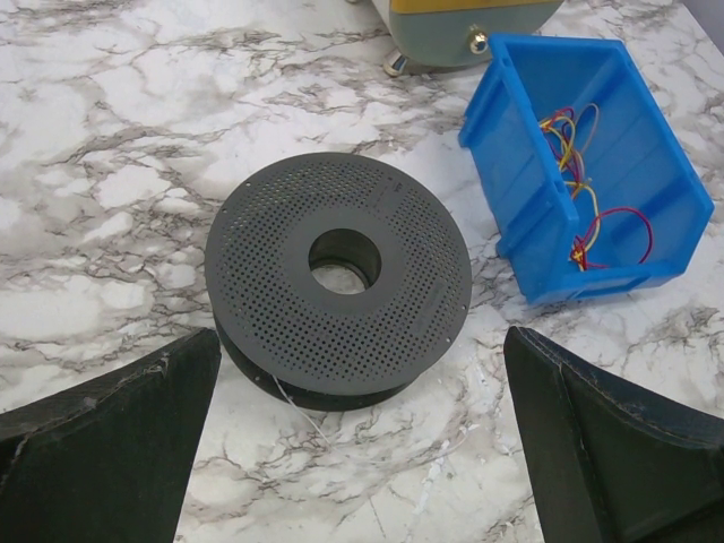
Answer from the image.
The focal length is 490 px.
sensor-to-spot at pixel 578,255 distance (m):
0.482
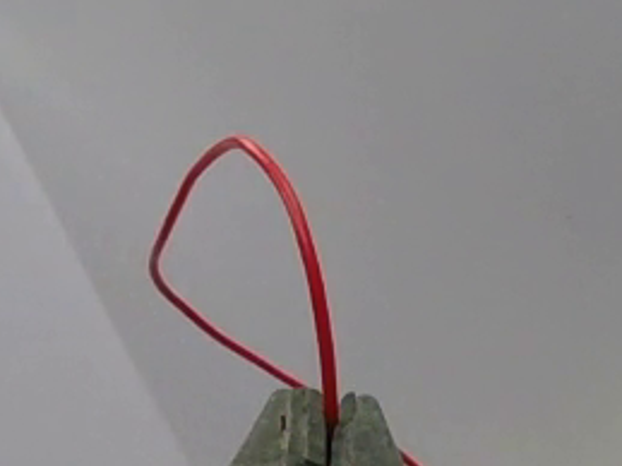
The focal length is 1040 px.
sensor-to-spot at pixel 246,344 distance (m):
1.057
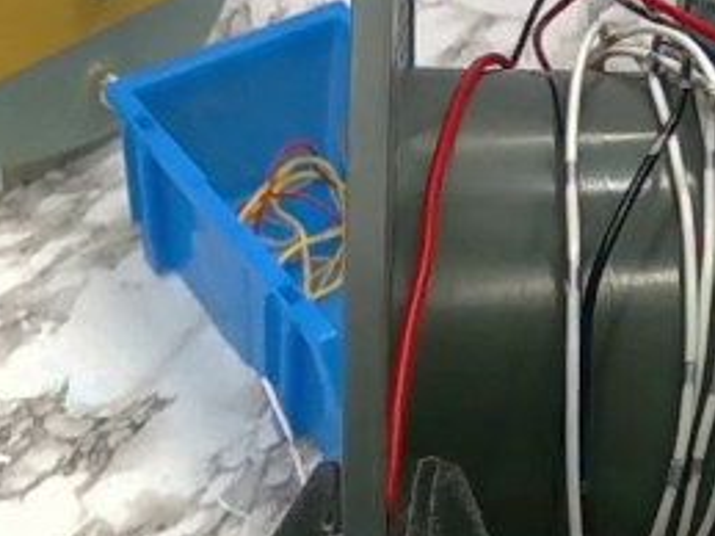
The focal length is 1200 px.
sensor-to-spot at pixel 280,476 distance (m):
0.612
